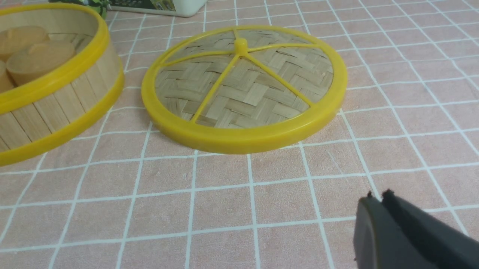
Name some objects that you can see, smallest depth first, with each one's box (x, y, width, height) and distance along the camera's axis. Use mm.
1. yellow bamboo steamer basket: [0, 3, 124, 163]; 307 mm
2. yellow bamboo steamer lid: [142, 25, 205, 129]; 328 mm

